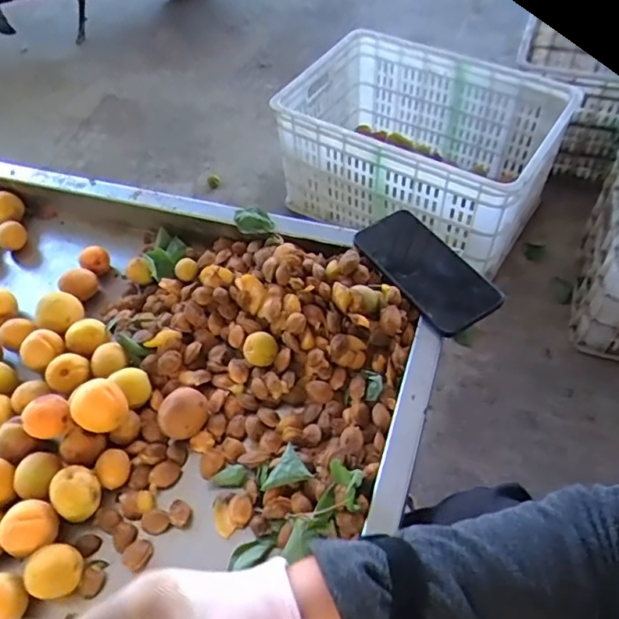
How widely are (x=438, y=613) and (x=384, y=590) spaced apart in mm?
37

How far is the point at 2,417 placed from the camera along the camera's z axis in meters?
0.546

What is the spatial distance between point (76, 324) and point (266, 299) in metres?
0.204

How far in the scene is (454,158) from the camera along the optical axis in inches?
56.28

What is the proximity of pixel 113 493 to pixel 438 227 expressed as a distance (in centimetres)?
80.0

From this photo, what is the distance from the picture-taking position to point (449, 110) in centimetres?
135.5

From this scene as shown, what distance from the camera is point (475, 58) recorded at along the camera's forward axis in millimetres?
1239

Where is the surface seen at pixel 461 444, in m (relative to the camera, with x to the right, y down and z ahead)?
(0.280, 0.249, 1.017)

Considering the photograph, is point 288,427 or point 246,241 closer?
point 288,427

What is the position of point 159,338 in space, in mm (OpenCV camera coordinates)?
(-161, 31, 592)

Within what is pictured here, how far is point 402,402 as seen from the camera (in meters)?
0.497

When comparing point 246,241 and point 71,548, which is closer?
point 71,548

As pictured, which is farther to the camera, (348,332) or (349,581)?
(348,332)

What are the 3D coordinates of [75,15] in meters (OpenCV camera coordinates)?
(-0.828, -1.041, 1.952)

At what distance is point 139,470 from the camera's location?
52.7cm

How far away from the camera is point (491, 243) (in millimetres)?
1073

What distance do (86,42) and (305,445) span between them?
1935 millimetres

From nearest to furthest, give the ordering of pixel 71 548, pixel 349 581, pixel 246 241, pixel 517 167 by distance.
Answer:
pixel 349 581, pixel 71 548, pixel 246 241, pixel 517 167

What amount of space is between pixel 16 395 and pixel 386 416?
1.201 feet

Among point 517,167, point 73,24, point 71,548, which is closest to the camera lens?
point 71,548

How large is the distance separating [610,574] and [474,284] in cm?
41.2

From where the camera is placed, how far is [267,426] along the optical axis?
0.543 m

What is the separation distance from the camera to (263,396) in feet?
1.851
